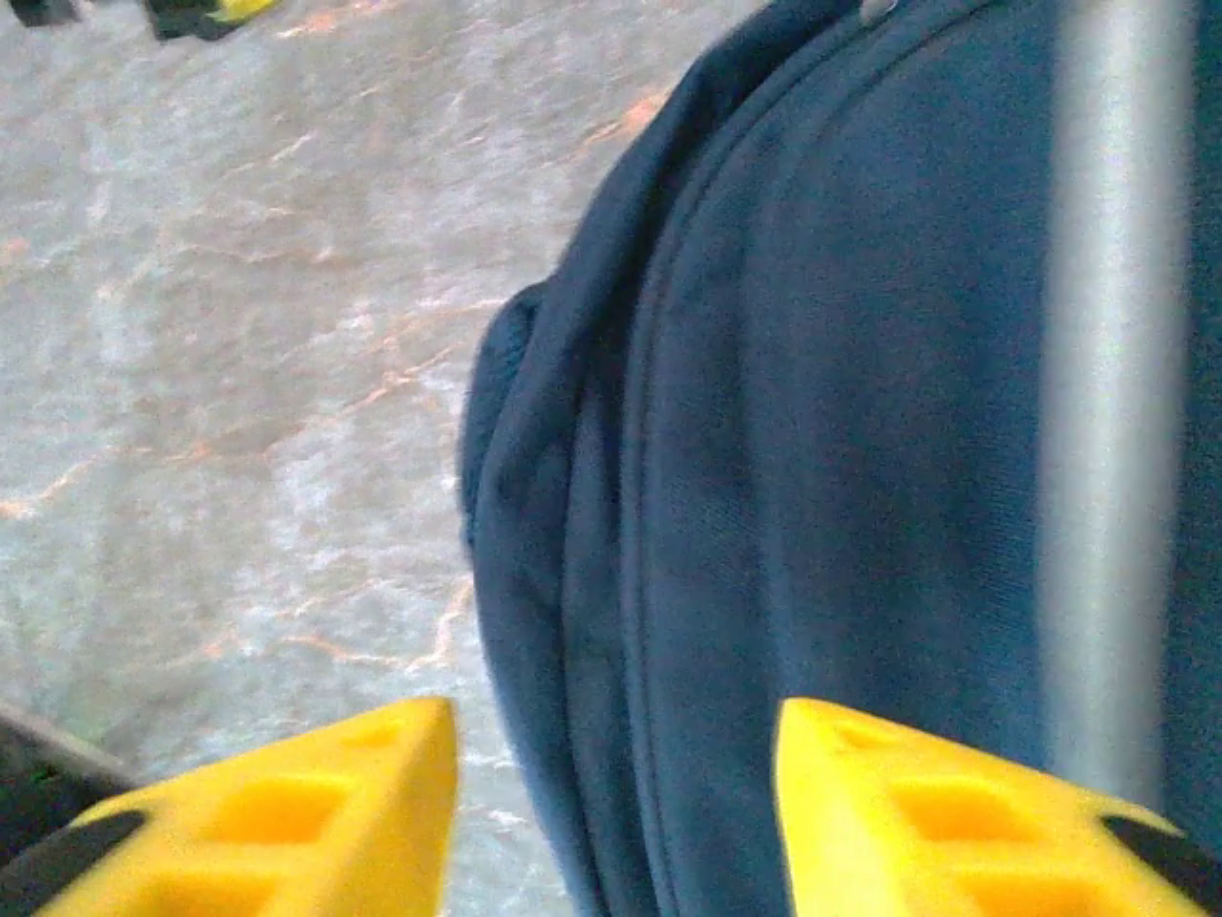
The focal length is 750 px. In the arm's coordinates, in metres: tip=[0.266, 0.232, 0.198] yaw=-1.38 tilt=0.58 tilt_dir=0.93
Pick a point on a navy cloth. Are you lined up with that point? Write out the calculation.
Navy cloth: pixel (749, 444)
Where the gripper would land: (759, 604)
Gap right in the picture ≈ -0.004 m
Gap up in the picture ≈ 0.034 m
Picture right, in the arm's axes = (cos(yaw), sin(yaw)) = (cos(-1.38), sin(-1.38)) = (0.190, -0.982)
Picture up, in the arm's axes = (-sin(yaw), cos(yaw)) = (0.982, 0.190)
Move = gap right * picture right + gap up * picture up = -0.004 * (0.190, -0.982) + 0.034 * (0.982, 0.190) = (0.033, 0.010) m
Goal = tip + move = (0.266, 0.232) + (0.033, 0.010) = (0.299, 0.242) m
Distance to move = sqrt(0.033^2 + 0.010^2) = 0.034 m
Lined up (within 0.02 m)? 0.034 >= 0.02, so no
